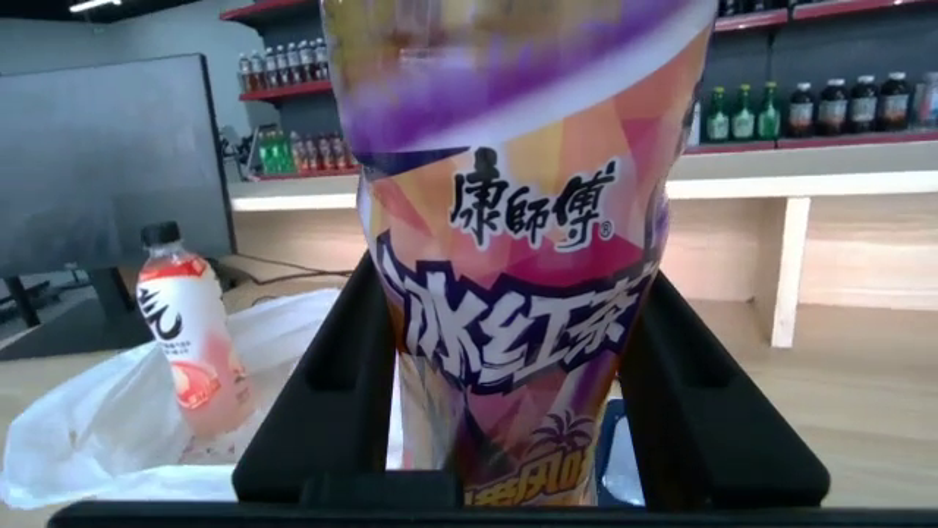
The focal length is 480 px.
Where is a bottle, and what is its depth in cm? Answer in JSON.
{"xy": [181, 305], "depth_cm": 40.1}
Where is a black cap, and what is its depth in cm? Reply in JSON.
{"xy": [161, 233], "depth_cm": 39.9}
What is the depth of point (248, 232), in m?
0.794
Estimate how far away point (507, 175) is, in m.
0.066
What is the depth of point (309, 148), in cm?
204.2
